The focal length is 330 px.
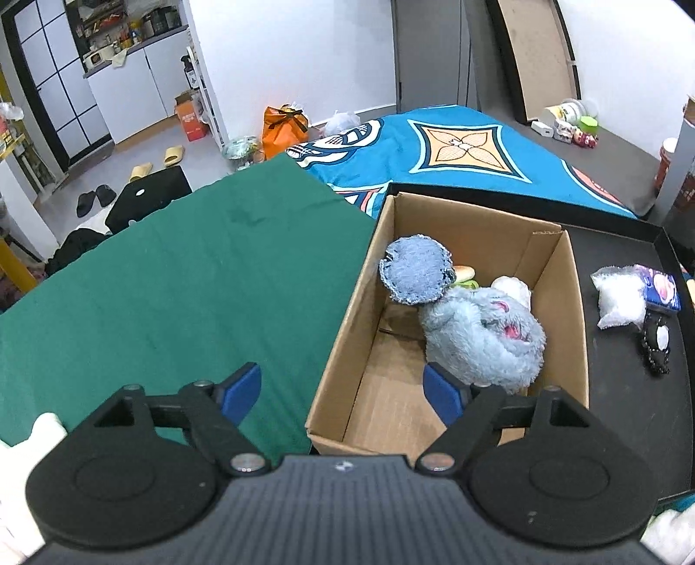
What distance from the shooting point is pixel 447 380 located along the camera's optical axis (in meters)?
0.11

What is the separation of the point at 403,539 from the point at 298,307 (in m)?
0.28

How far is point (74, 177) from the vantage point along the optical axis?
1842 millimetres

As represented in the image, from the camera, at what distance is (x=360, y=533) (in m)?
0.04

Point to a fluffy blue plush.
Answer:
[487, 335]

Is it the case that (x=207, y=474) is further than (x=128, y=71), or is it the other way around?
(x=128, y=71)

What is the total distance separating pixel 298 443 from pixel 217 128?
4.975 feet

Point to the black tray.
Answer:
[617, 417]

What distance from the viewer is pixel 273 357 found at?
282 millimetres

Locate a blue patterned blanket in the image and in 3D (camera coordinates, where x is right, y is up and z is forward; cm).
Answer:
(435, 152), at (14.5, 21.4, 45.7)

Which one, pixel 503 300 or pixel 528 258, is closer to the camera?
pixel 503 300

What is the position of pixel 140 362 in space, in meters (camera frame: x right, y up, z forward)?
(-0.217, -0.078, 0.292)

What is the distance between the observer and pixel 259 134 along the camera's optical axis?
126.2cm

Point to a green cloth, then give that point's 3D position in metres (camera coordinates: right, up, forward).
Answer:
(174, 283), at (-0.204, 0.008, 0.357)

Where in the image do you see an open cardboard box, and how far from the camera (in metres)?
(343, 348), 0.173 metres

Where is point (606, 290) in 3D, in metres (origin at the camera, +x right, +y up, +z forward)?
(0.262, -0.001, 0.241)

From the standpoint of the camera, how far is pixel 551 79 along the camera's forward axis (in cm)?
57.0

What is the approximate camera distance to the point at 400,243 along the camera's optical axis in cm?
23.5

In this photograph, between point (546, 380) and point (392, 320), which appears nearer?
point (546, 380)

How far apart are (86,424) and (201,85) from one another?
1.57m

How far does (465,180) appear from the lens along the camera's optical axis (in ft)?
1.34

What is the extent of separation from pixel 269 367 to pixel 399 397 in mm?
118

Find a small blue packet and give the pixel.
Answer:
[663,287]
